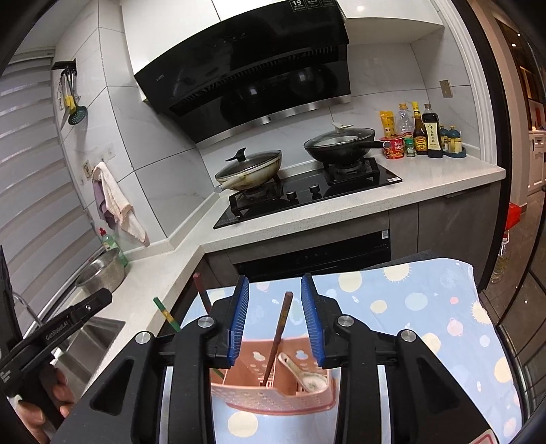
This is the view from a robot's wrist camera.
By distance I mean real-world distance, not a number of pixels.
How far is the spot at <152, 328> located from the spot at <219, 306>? approx. 491 millimeters
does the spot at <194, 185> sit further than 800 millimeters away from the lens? yes
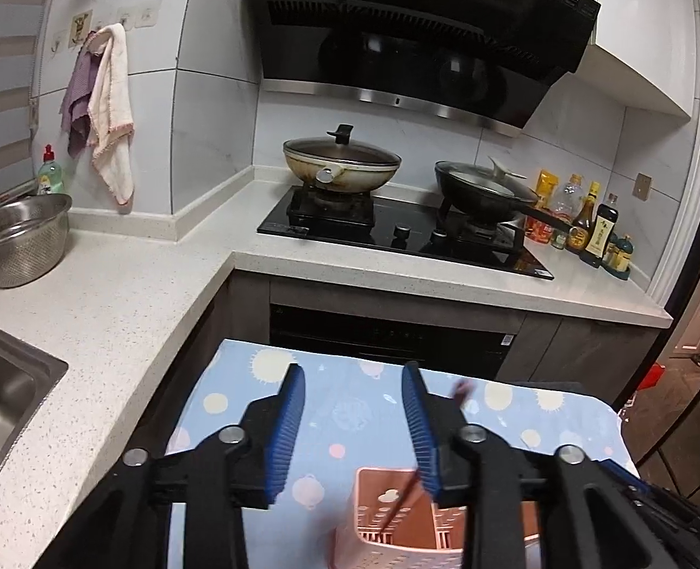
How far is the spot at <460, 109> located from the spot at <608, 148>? approx. 731 millimeters
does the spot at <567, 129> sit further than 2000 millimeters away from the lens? no
